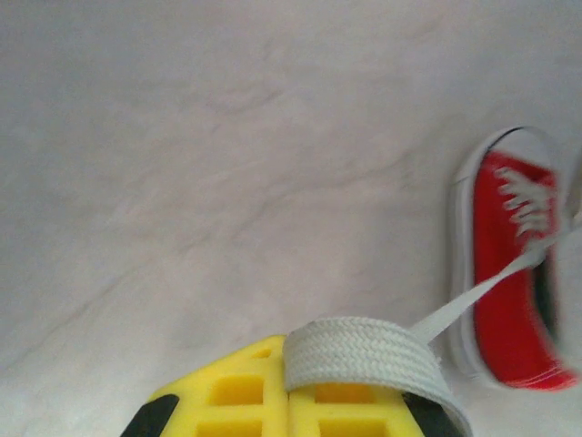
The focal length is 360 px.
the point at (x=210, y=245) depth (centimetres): 31.9
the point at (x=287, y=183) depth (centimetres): 34.8
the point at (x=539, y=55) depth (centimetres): 44.5
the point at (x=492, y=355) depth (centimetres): 26.2
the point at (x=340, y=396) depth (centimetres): 6.8
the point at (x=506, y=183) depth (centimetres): 32.0
